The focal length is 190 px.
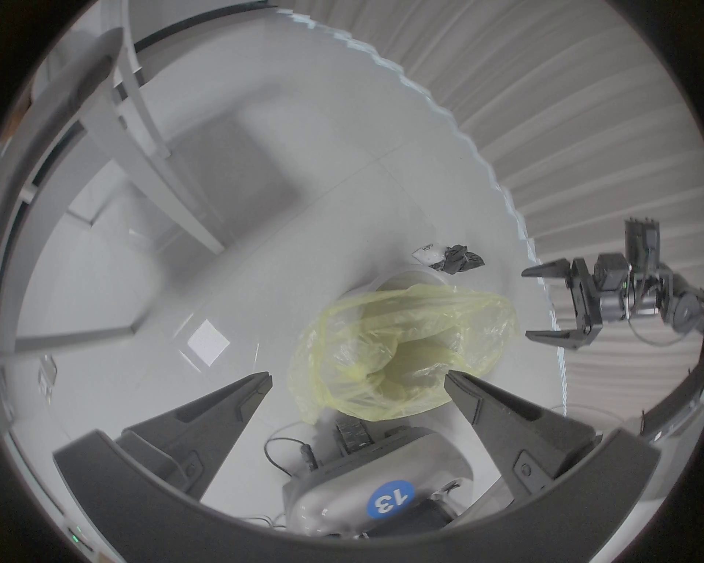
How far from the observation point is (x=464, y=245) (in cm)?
68.4

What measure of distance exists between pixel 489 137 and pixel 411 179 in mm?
659

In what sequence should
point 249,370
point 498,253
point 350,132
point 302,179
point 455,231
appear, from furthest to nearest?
point 498,253 > point 455,231 > point 350,132 > point 302,179 > point 249,370

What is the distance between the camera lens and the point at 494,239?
783mm

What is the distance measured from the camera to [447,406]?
1.942 feet

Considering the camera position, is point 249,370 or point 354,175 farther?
point 354,175

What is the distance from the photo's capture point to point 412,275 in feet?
1.00

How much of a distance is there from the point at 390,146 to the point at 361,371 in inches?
29.18

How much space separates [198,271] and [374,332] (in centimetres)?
42.8

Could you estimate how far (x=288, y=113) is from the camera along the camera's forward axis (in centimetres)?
48.8

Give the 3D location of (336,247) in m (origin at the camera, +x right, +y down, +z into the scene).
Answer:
(-0.041, -0.093, 0.503)

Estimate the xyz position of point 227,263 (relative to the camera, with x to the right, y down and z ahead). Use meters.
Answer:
(-0.296, -0.044, 0.405)

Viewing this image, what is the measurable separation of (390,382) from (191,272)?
19.25 inches

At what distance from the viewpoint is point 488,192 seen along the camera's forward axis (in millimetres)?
815

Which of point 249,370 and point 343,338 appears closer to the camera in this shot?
point 343,338

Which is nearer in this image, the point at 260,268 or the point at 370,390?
the point at 370,390

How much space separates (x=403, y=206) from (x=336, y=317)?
50.3cm

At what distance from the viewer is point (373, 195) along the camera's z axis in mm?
559

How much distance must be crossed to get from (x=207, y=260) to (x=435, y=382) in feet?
1.78

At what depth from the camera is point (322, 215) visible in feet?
1.63

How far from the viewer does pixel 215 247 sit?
362 mm

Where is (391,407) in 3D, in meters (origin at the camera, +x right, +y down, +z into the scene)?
(0.057, 0.179, 0.240)

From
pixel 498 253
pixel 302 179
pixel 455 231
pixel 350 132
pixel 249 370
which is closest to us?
pixel 249 370
